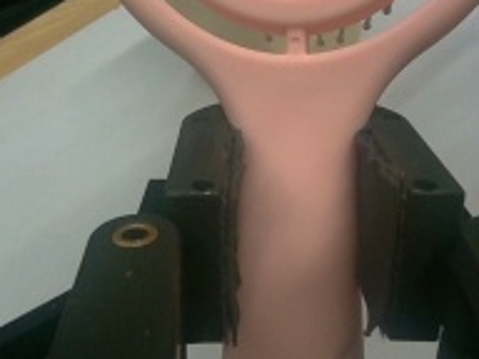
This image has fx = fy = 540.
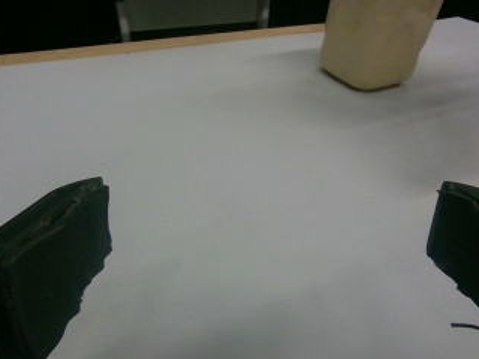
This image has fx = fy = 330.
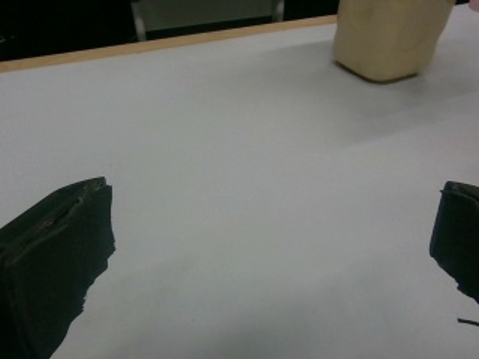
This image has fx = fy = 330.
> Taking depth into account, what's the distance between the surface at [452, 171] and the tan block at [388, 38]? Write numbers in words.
Fourteen centimetres
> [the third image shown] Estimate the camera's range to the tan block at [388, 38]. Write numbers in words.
Twenty-nine centimetres
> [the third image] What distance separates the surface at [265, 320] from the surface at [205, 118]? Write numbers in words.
Eighteen centimetres
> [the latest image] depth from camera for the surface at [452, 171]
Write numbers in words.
Twenty-three centimetres
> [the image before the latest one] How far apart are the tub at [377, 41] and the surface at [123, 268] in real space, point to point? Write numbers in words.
Twenty-nine centimetres
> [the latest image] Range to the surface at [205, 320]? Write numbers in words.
Fifteen centimetres
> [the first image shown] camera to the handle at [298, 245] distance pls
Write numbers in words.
Eight centimetres
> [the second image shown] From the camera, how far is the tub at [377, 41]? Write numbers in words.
Thirty centimetres
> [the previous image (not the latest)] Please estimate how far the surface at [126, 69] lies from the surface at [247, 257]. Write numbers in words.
Twenty-seven centimetres
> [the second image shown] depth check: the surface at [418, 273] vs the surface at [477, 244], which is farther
The surface at [418, 273]
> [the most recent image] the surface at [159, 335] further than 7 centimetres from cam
Yes
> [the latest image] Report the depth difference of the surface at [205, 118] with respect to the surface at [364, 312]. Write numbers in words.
Thirteen centimetres
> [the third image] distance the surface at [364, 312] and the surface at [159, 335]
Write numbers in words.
Nine centimetres
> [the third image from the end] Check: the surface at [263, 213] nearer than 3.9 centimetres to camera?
No
